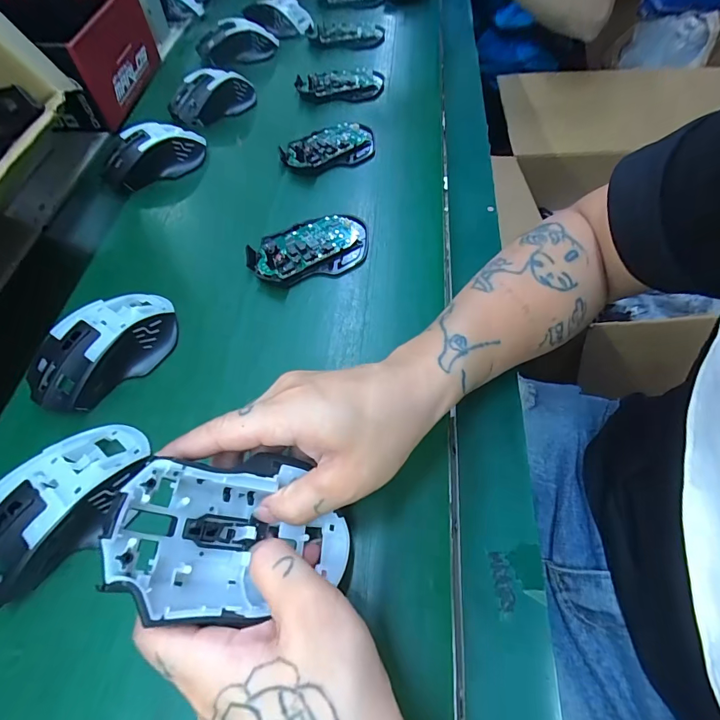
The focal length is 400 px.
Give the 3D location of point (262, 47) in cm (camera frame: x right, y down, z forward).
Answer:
(-13.6, -43.6, 56.6)

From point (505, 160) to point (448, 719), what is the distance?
0.73 meters

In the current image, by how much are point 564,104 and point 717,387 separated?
0.82 m

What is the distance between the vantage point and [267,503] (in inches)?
8.59

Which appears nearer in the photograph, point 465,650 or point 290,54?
point 465,650

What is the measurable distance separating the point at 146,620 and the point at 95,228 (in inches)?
17.51

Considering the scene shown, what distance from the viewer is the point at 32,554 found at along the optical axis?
22.5 cm

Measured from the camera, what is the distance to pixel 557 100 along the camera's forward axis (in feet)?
2.62

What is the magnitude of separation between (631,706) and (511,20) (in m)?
0.99

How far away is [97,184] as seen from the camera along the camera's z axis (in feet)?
1.44

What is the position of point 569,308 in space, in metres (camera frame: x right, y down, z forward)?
(0.146, -0.036, 0.283)

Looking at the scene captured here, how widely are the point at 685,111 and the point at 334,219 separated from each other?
35.84 inches

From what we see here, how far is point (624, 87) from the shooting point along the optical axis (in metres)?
0.79

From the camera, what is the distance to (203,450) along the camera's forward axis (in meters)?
0.21

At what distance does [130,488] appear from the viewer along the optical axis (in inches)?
7.35

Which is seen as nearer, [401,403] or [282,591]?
[282,591]

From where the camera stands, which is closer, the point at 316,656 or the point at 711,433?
the point at 316,656

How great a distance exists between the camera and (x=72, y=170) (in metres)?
0.45

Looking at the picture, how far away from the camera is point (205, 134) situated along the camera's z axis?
47.1 centimetres

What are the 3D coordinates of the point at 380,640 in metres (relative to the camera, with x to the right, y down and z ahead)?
(0.012, 0.160, 0.231)

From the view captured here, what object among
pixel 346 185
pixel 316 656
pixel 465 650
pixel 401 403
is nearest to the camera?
pixel 316 656

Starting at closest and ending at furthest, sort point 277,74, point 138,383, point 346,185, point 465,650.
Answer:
1. point 465,650
2. point 138,383
3. point 346,185
4. point 277,74
